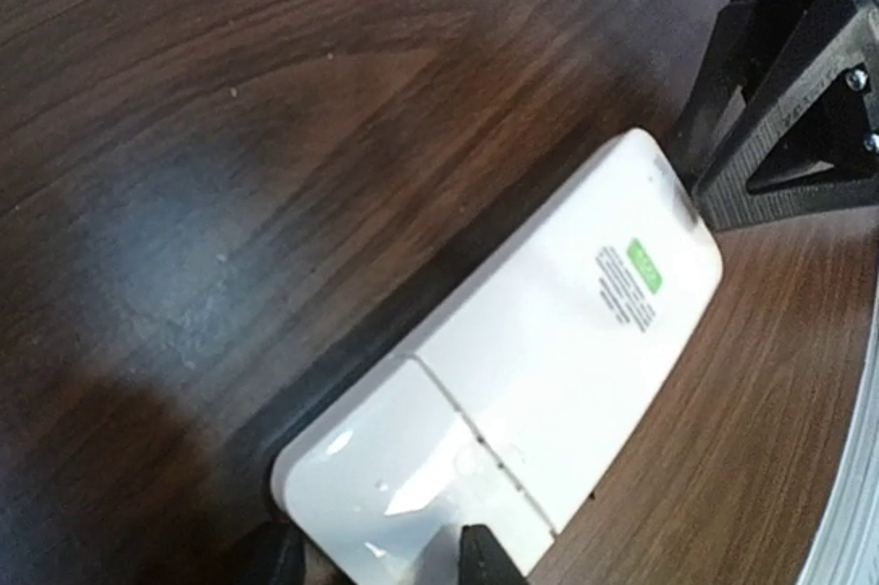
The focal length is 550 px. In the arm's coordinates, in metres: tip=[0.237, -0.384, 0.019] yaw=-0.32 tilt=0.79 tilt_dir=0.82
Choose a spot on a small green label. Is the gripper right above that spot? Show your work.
Small green label: at (643, 265)
Going straight down, the gripper lands at: (381, 549)
Gap right in the image ≈ 0.071 m
Gap up in the image ≈ 0.062 m
Image right, in the arm's axes = (cos(yaw), sin(yaw)) = (cos(-0.32), sin(-0.32)) = (0.949, -0.315)
Image up, in the arm's axes = (-sin(yaw), cos(yaw)) = (0.315, 0.949)
Move = gap right × image right + gap up × image up = 0.071 × (0.949, -0.315) + 0.062 × (0.315, 0.949) = (0.087, 0.036) m
Target = tip + move = (0.237, -0.384) + (0.087, 0.036) = (0.324, -0.348) m
Length of the move = √(0.087² + 0.036²) = 0.094 m
Lined up (within 0.02 m)? 0.094 ≥ 0.02, so no
